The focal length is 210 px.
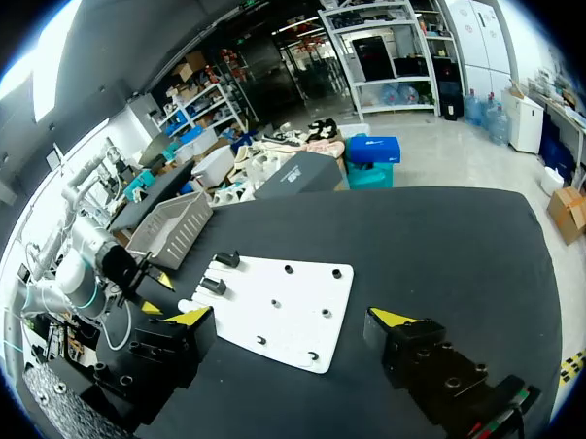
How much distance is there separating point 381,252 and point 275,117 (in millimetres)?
4561

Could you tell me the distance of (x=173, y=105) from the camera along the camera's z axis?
3.413 metres

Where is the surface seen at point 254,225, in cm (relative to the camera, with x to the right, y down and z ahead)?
(-9.0, 1.4, 46.8)

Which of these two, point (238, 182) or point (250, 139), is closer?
point (238, 182)

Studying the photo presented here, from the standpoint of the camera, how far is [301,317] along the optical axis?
0.260 m

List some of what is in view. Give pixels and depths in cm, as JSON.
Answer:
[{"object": "basket", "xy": [181, 225], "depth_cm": 49.3}, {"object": "board", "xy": [282, 302], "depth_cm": 28.8}]

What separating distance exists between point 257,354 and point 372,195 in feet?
1.150

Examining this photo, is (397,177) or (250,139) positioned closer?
(397,177)

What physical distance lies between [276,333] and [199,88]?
405.5 cm

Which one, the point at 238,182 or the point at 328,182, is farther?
the point at 238,182

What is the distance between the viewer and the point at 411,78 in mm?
1879

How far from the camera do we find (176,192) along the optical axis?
1351 millimetres

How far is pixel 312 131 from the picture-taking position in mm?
1286

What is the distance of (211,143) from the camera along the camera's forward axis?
2.586 m

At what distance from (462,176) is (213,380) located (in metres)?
1.991

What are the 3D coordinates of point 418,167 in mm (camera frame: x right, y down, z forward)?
(1123, -489, 1560)

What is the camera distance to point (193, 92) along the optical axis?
2.992m

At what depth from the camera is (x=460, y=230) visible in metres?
0.251
